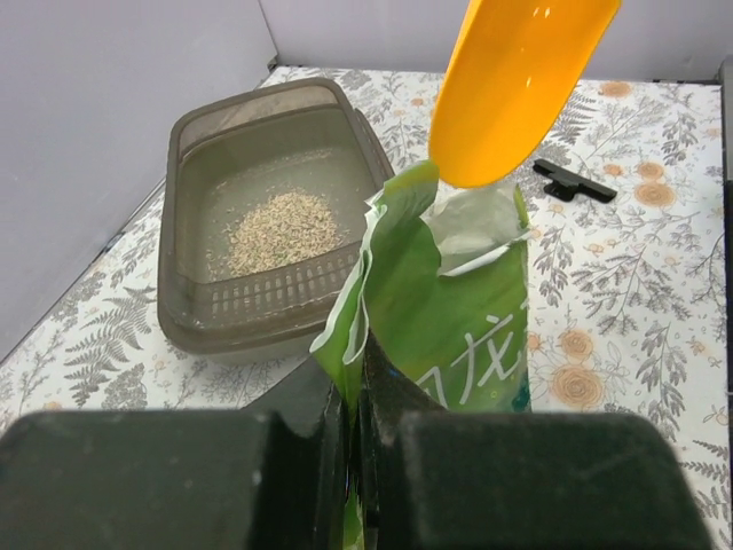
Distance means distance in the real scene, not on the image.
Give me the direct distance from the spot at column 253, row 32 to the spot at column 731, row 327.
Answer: 84.6 centimetres
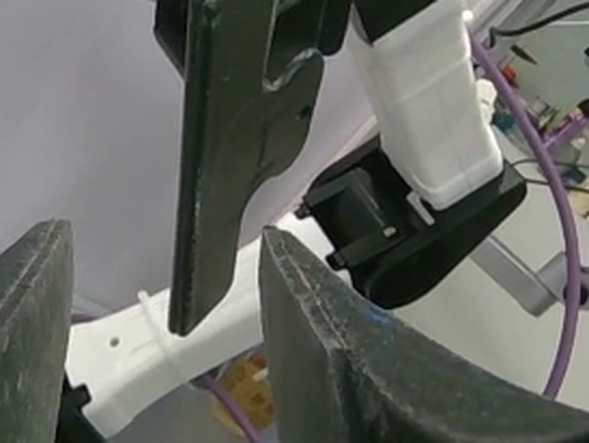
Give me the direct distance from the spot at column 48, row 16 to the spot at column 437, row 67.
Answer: 37.6 centimetres
